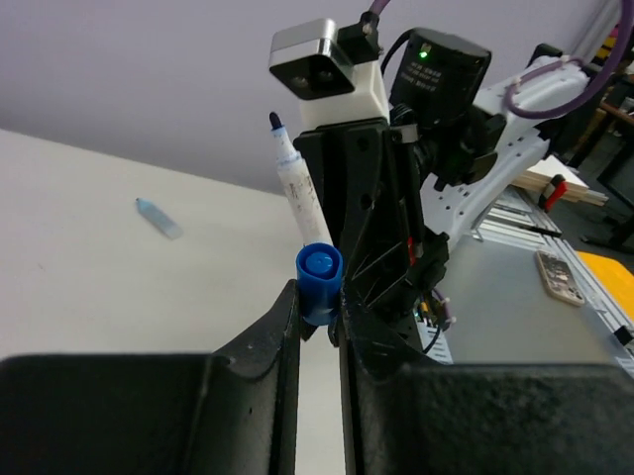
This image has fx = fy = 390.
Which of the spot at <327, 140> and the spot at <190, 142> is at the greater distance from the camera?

the spot at <190, 142>

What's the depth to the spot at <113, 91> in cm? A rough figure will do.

69 cm

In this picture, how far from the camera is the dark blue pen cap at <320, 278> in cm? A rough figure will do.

13 cm

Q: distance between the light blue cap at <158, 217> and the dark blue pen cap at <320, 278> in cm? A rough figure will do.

53 cm

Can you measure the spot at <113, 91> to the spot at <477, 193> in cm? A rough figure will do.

64 cm

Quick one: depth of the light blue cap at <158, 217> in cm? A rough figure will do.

60 cm

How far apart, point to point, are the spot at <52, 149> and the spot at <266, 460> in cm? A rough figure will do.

76 cm

